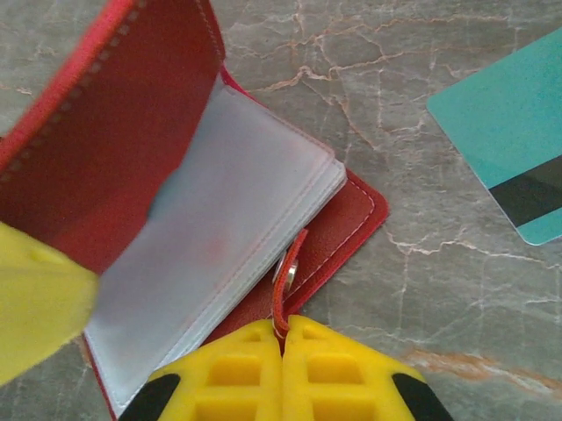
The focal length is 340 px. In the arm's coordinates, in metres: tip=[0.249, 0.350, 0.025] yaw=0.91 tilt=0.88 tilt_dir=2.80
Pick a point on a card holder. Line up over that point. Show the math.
Card holder: pixel (233, 206)
Spot straight below the gripper: (295, 336)
Error right in the image ≈ -0.015 m
Error up in the image ≈ 0.038 m
Image right, in the arm's axes = (cos(yaw), sin(yaw)) = (cos(0.91), sin(0.91)) = (0.614, 0.790)
Image up, in the arm's axes = (-sin(yaw), cos(yaw)) = (-0.790, 0.614)
Move = error right × image right + error up × image up = -0.015 × (0.614, 0.790) + 0.038 × (-0.790, 0.614) = (-0.039, 0.011) m
Target = tip + move = (0.249, 0.350) + (-0.039, 0.011) = (0.210, 0.361) m
Length of the move = √((-0.039)² + 0.011²) = 0.041 m
Lined up already (within 0.02 m)? 0.041 ≥ 0.02, so no
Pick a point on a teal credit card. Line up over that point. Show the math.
Teal credit card: pixel (500, 116)
Spot straight below the gripper: (295, 336)
Error right in the image ≈ 0.065 m
Error up in the image ≈ 0.060 m
Image right, in the arm's axes = (cos(yaw), sin(yaw)) = (cos(0.91), sin(0.91)) = (0.614, 0.790)
Image up, in the arm's axes = (-sin(yaw), cos(yaw)) = (-0.790, 0.614)
Move = error right × image right + error up × image up = 0.065 × (0.614, 0.790) + 0.060 × (-0.790, 0.614) = (-0.007, 0.088) m
Target = tip + move = (0.249, 0.350) + (-0.007, 0.088) = (0.242, 0.438) m
Length of the move = √((-0.007)² + 0.088²) = 0.088 m
Lined up already (within 0.02 m)? 0.088 ≥ 0.02, so no
